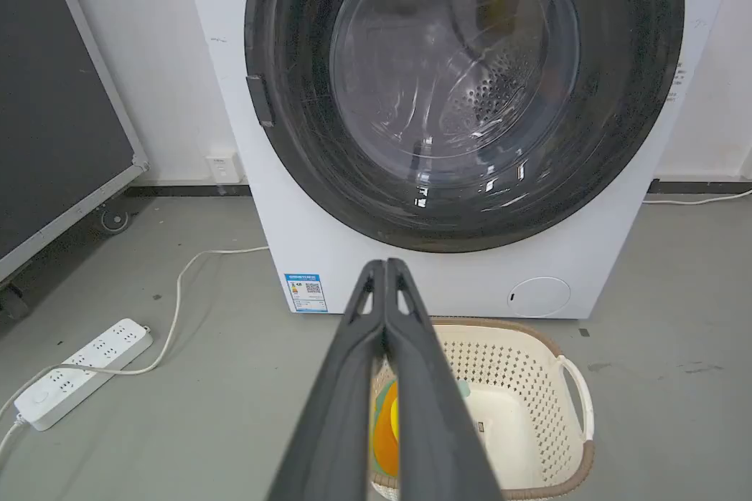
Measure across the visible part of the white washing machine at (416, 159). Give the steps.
Actual size ≈ 60.1 cm
Edges: (242, 159), (659, 159)
Apparent size = 659 - 242 = 417 px
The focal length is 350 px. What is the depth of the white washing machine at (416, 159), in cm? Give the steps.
Distance = focal length * actual size / apparent size = 350 * 60.1 / 417 = 50.4 cm
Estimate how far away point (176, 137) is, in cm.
111.2
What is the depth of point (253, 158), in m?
0.522
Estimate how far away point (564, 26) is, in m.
0.403
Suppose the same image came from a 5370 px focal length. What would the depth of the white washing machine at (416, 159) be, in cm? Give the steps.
Distance = focal length * actual size / apparent size = 5370 * 60.1 / 417 = 773.9 cm
